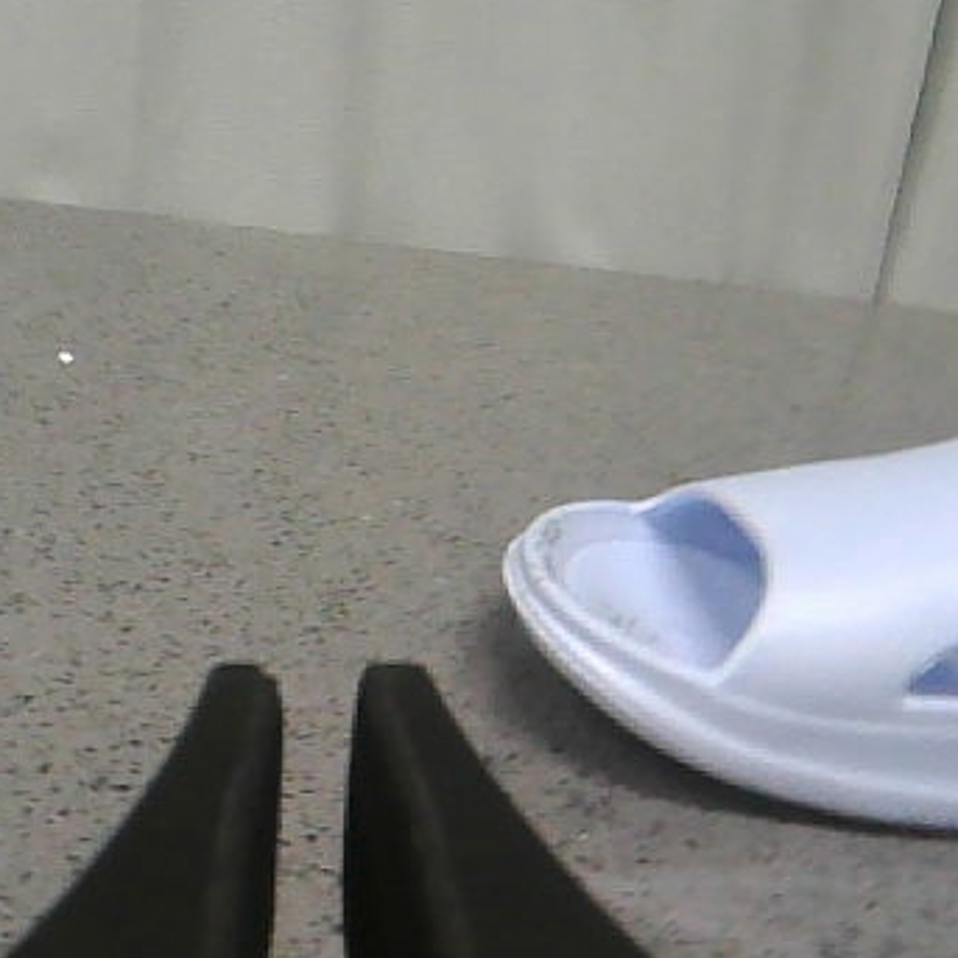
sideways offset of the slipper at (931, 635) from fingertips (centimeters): right 12.0
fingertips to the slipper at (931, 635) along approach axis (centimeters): 13.5
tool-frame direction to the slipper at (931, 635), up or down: down
